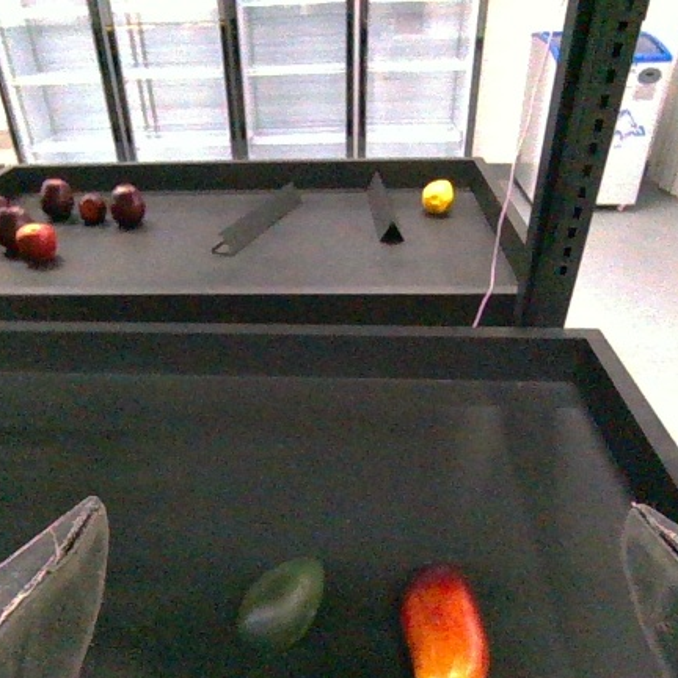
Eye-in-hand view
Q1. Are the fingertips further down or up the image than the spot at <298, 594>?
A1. Up.

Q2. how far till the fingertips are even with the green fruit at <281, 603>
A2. 27.1 centimeters.

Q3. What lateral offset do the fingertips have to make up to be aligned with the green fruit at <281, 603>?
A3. Left 3.4 centimeters.

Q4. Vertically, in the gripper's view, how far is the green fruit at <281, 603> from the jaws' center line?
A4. Down 33.6 centimeters.

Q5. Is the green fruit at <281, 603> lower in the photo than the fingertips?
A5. Yes.

